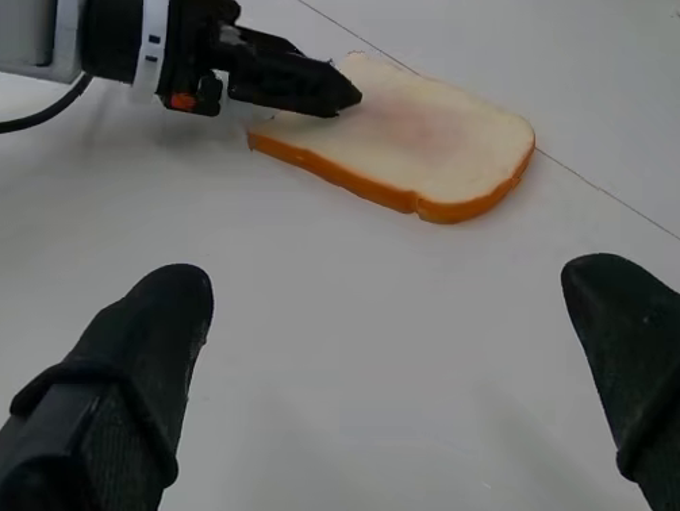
Compute the norm of the vector from the point at (356, 317) to the bread slice at (427, 142). Answer in m. Answer in JSON.
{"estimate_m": 0.118}
depth from camera for the bread slice at (427, 142)
Answer in m. Answer in JSON.
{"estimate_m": 0.289}
Determine whether the point at (385, 115) or the point at (626, 337) is closer to the camera. Answer in JSON.
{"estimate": "point at (626, 337)"}
Where along the depth axis is the point at (356, 317), counting from the camera, in m? Answer in JSON.
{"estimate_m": 0.220}
Please tell me the depth of the point at (230, 156) as seen from the camera. Answer in m. Answer in JSON.
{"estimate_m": 0.286}
Distance of the point at (315, 19) from the lens, in m? Answer in JSON.
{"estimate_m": 0.397}
Between the point at (626, 337) and the point at (315, 19), what's the distance, in m? Answer in JSON.
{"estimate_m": 0.373}
Report the point-to-point distance between the point at (230, 156) and the point at (385, 115). Answer in m. Answer in JSON.
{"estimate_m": 0.091}
